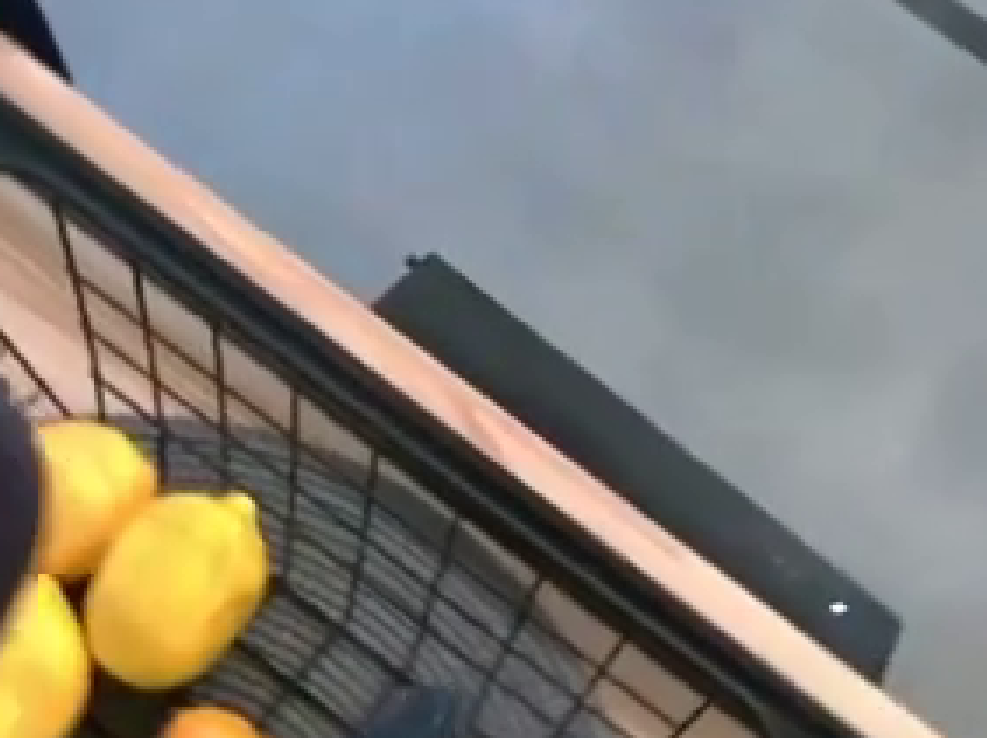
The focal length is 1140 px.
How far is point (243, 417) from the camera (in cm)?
43.7
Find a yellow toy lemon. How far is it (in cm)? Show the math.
Pixel: (180, 582)
Endpoints: (111, 674), (243, 498)
Apparent size = √((243 − 111)² + (674 − 498)²) = 220 px
Real size ≈ 7.0 cm
Distance from the camera = focal length × real size ÷ apparent size = 1140 × 7.0 ÷ 220 = 36.3 cm
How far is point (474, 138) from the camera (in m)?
1.536
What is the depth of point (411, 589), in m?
0.426
